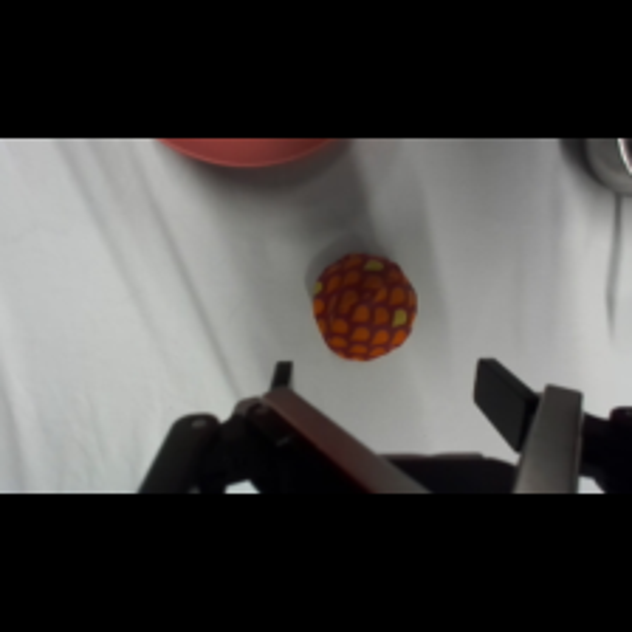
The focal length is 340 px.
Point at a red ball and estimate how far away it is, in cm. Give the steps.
Location: (365, 306)
Edges: (365, 255), (365, 359)
Size in the image = 359 - 255 = 104 px
Physical size ≈ 7.0 cm
Depth = focal length * physical size / size in the image = 340 * 7.0 / 104 = 22.9 cm
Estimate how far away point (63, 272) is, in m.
0.26
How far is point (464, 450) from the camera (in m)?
0.31
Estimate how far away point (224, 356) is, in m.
0.28
